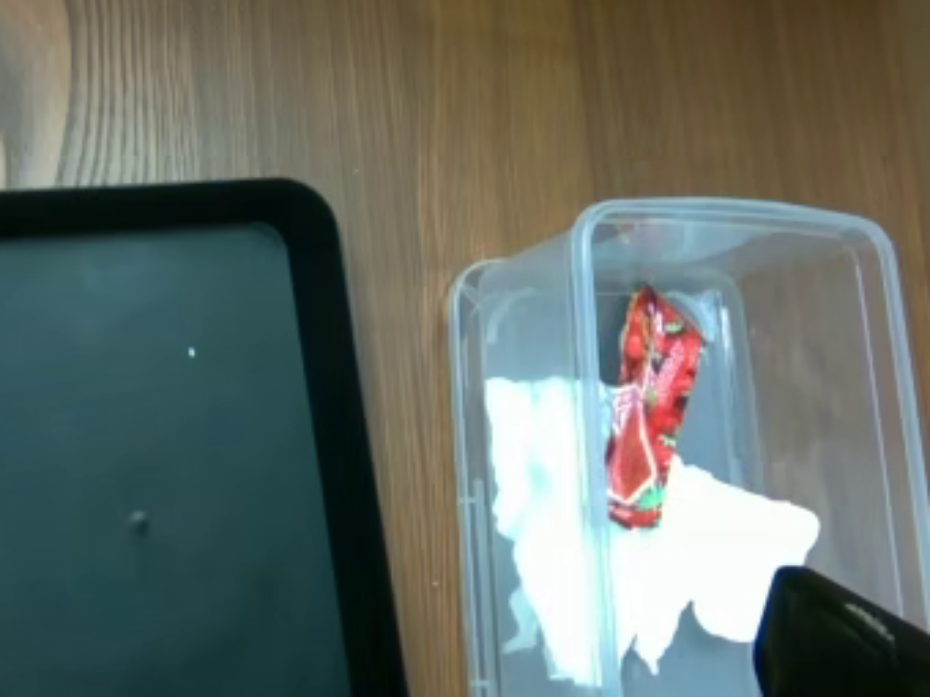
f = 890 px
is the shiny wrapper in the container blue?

no, the shiny wrapper is mostly red.

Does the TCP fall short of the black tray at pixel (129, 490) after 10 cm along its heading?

yep

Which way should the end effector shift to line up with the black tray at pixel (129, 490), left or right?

left

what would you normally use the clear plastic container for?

it's normally used for storing or holding things.

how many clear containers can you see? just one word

one

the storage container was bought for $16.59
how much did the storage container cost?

it cost $16.59.

